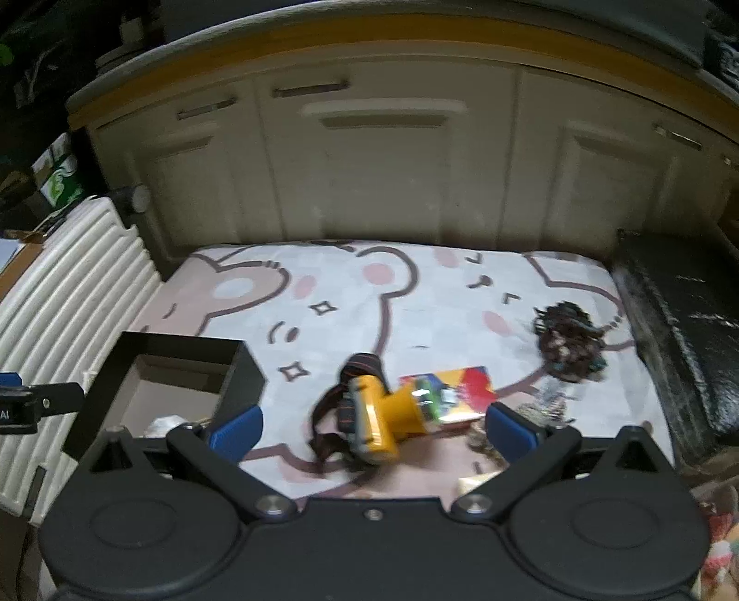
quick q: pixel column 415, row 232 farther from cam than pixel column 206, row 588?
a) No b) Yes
b
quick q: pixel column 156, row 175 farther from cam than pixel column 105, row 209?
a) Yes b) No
a
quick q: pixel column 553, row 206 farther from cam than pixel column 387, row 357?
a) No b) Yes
b
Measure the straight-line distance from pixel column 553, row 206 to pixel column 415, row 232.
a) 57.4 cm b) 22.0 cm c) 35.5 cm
b
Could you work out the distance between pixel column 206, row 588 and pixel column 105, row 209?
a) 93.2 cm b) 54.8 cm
b
